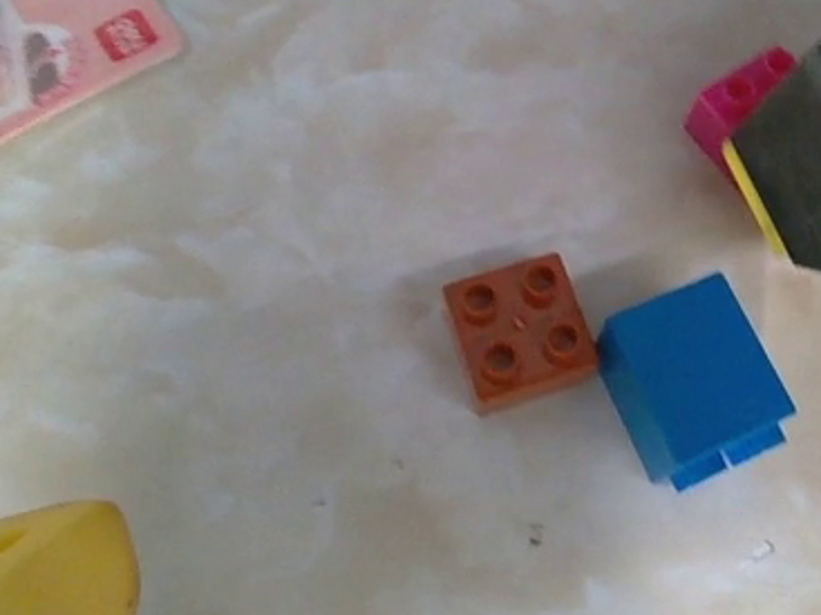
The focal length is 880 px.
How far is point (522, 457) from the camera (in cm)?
22.6
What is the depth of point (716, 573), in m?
0.22
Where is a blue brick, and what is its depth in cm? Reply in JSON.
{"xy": [696, 385], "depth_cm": 20.4}
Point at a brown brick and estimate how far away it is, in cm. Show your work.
Location: (524, 329)
Endpoints: (501, 268), (541, 394)
Size in pixels = sqrt((541 - 501)^2 + (394 - 268)^2) = 132 px
Real size: about 3.3 cm
Distance from the camera = focal length * real size / size in pixels = 880 * 3.3 / 132 = 22.0 cm
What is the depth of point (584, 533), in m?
0.22
